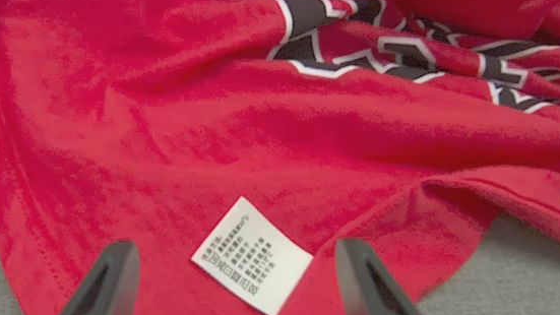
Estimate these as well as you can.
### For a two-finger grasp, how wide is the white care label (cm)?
approx. 3.1 centimetres

